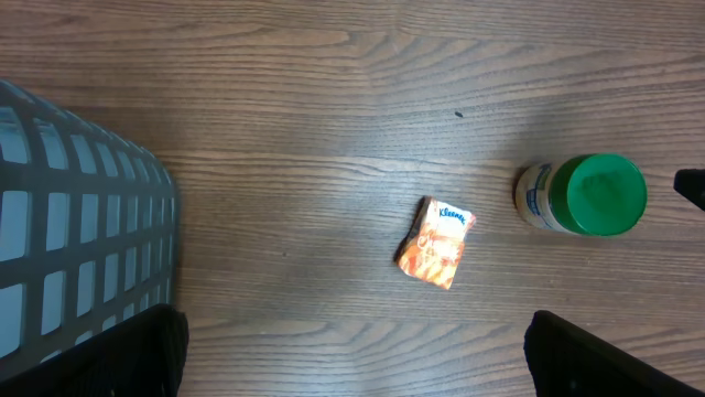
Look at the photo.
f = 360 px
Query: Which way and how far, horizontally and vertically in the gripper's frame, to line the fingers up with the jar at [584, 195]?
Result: 17.9 cm to the right and 4.6 cm down.
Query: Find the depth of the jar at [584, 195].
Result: 27.6 cm.
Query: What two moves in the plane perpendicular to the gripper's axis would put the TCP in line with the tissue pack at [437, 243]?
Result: 7.6 cm to the right and 10.6 cm down.
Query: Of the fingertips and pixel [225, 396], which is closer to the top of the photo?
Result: The fingertips.
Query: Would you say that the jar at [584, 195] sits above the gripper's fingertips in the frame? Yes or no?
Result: Yes.
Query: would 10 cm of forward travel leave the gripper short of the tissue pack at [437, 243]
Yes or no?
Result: Yes.
